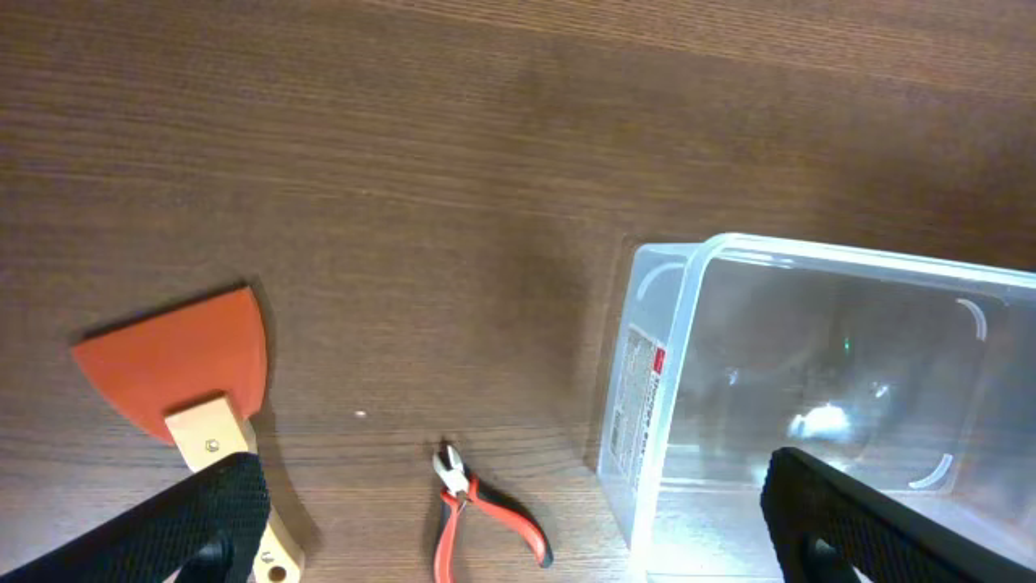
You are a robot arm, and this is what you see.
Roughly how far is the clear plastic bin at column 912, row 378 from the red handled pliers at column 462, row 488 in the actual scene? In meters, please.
Roughly 0.334 meters.
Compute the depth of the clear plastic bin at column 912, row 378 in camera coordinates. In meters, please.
Roughly 0.382 meters.
